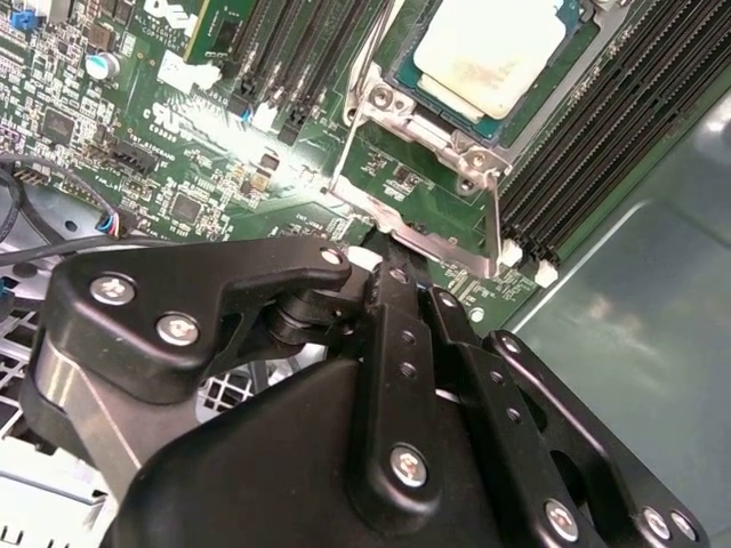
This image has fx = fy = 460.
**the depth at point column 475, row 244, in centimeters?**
~21 centimeters

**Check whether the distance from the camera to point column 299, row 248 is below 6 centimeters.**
no

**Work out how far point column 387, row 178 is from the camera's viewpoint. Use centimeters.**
~19 centimeters

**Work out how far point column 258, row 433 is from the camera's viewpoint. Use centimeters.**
~6 centimeters

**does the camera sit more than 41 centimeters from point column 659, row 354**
no

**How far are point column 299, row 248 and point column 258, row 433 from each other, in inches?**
~2 inches

